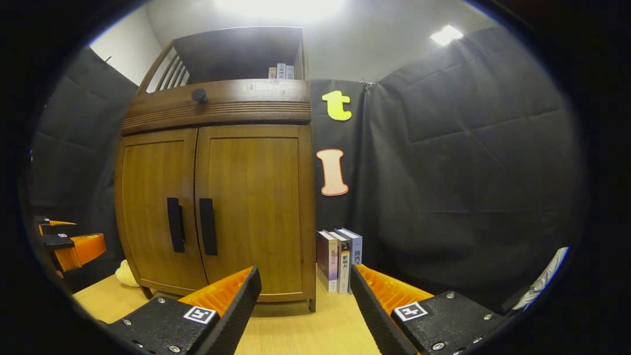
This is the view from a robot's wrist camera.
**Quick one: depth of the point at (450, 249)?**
50.8 cm.

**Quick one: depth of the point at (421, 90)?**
68.5 cm.

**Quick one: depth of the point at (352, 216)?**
101.4 cm.

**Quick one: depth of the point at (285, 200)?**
37.5 cm.

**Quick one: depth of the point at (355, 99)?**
108.7 cm.

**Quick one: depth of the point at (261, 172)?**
36.8 cm.

